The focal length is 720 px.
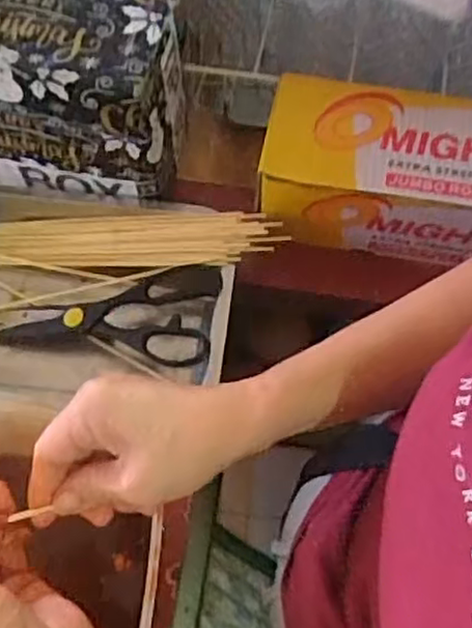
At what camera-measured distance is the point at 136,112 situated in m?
0.53

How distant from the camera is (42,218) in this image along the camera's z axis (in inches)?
25.24

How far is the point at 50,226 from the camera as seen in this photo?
63.8 cm

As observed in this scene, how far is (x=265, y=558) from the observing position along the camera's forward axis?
50.47 inches

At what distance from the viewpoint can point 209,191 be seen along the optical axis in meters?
0.67

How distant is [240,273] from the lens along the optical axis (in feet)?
2.04

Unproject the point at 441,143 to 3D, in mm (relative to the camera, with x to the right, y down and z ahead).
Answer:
(167, -139, 572)

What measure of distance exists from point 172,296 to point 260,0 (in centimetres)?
25.6

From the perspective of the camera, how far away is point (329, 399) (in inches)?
15.66

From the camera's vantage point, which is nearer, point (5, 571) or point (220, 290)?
point (5, 571)

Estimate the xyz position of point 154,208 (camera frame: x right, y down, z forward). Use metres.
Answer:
(-0.071, -0.091, 0.624)

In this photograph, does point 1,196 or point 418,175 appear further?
point 1,196

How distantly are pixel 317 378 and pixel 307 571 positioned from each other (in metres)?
0.12

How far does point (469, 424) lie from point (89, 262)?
0.40 metres

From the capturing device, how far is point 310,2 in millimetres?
559

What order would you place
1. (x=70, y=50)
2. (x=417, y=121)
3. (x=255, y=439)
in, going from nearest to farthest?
1. (x=255, y=439)
2. (x=70, y=50)
3. (x=417, y=121)

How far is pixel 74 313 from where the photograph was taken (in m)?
0.59

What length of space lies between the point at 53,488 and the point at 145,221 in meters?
0.28

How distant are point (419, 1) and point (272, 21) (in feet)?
0.42

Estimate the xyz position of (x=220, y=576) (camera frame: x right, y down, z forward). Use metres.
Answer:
(-0.026, 0.460, 1.314)

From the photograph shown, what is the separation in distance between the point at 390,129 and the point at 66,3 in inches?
10.70

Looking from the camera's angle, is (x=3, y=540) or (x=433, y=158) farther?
(x=433, y=158)

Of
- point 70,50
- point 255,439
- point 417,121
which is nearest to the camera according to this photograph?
point 255,439
